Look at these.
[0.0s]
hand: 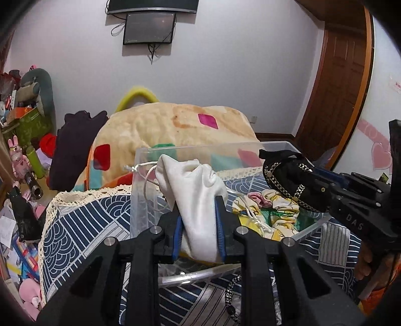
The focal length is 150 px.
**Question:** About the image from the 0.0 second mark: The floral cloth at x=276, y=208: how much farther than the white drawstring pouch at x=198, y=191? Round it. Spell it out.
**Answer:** Five centimetres

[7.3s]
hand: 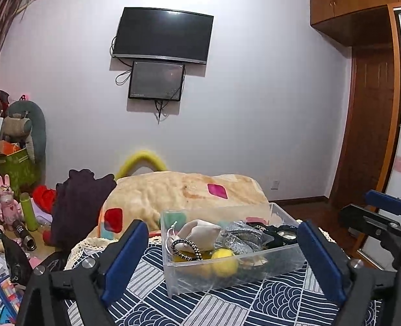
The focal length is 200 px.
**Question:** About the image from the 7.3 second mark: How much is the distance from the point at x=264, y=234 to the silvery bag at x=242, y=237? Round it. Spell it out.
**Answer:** Four centimetres

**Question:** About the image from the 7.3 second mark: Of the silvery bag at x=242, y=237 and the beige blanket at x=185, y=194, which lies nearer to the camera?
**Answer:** The silvery bag

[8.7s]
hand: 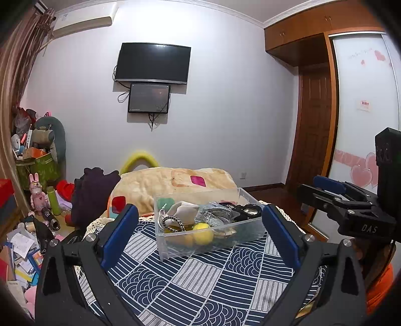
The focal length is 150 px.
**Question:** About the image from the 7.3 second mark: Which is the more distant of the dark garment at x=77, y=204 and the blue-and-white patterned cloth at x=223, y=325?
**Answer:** The dark garment

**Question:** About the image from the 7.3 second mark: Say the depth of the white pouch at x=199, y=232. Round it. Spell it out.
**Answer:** Twenty-nine centimetres

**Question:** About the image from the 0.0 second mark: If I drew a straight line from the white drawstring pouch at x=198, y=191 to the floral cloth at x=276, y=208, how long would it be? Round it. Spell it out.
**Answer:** Eleven centimetres

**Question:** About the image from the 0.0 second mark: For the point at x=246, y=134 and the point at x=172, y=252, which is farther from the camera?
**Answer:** The point at x=246, y=134

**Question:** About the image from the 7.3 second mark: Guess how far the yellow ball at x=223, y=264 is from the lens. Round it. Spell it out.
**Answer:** Twenty-five centimetres

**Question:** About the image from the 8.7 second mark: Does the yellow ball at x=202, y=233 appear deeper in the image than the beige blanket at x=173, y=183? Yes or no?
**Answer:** No

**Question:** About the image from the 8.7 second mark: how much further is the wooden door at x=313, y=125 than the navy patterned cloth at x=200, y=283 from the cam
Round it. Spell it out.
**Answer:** One hundred fifty centimetres

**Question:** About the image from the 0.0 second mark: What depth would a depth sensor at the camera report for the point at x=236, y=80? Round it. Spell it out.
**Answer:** One hundred thirty-eight centimetres

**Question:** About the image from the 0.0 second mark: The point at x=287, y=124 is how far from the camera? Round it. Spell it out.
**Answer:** One hundred ninety-eight centimetres

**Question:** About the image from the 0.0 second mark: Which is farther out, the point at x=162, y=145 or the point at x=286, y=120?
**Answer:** The point at x=286, y=120

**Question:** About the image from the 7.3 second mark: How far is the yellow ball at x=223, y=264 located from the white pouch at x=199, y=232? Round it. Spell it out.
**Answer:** Six centimetres

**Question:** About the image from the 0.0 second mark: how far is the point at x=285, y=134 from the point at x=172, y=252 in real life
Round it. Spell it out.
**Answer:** Two hundred forty-six centimetres

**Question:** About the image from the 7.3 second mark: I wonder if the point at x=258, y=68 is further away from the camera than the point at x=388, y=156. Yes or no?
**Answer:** Yes

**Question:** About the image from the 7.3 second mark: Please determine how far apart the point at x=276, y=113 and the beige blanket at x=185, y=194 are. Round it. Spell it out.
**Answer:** One hundred thirty-six centimetres

